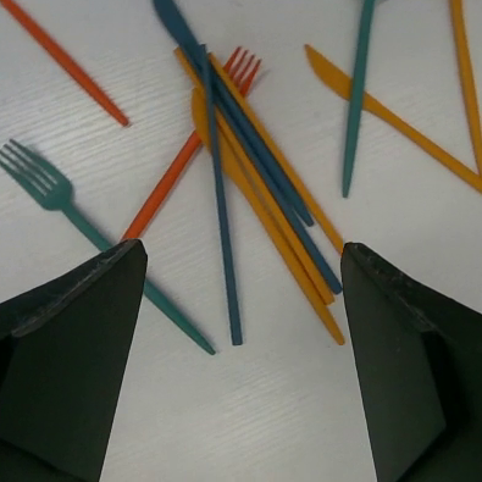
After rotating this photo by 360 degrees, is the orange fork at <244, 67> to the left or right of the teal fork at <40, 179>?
right
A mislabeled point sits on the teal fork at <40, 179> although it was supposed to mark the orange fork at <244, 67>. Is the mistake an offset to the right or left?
left
